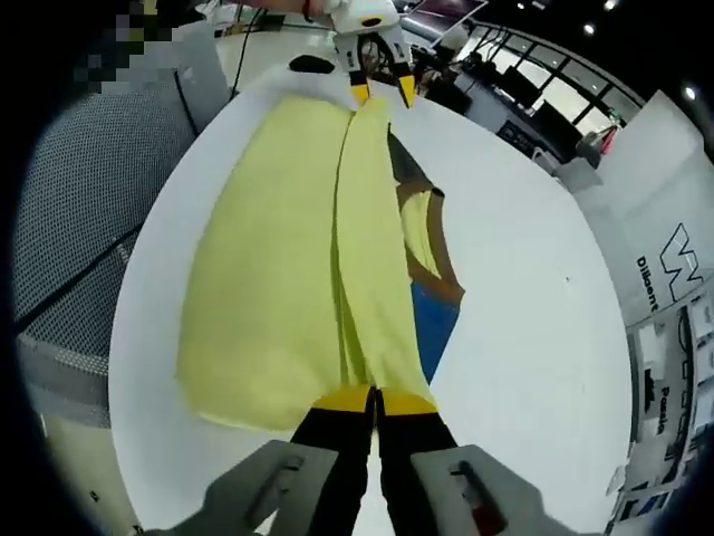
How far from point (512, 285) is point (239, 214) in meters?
0.28

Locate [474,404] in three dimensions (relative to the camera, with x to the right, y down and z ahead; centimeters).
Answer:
(8.5, 10.3, 16.1)

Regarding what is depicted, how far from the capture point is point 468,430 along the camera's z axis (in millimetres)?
149

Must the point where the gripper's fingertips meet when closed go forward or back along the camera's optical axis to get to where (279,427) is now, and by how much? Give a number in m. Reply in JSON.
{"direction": "back", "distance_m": 0.019}

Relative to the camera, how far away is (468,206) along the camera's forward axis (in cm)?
27.0

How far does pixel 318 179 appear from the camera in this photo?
0.655 feet

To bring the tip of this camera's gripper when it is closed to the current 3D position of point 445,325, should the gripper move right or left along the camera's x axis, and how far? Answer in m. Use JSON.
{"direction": "right", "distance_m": 0.048}

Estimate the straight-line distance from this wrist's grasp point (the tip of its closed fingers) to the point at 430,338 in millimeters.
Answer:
55

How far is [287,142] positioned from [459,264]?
0.722 feet

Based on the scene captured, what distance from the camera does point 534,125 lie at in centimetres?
161.7

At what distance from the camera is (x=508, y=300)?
224mm

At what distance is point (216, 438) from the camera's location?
0.308 feet

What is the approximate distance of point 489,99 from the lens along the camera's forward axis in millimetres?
1494

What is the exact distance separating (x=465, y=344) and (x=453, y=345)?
0.045ft

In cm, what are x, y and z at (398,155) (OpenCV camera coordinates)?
(3.3, -14.8, 25.4)

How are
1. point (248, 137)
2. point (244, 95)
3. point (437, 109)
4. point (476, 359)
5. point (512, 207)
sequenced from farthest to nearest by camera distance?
1. point (437, 109)
2. point (512, 207)
3. point (244, 95)
4. point (248, 137)
5. point (476, 359)

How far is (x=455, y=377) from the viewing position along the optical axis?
6.53 inches

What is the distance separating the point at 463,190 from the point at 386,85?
1.204 ft

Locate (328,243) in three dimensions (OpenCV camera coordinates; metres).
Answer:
(-0.031, -0.026, 0.172)

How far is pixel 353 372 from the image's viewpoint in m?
0.14

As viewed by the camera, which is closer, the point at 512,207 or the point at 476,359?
the point at 476,359

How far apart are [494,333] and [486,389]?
0.06 metres

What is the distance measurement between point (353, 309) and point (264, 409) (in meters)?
0.08

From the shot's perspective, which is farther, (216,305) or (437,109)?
(437,109)

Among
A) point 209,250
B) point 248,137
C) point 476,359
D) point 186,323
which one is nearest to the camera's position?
point 186,323

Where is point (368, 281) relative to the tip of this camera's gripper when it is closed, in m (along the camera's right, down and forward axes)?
(-0.013, -0.054, 0.035)

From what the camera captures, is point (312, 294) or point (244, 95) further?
point (244, 95)
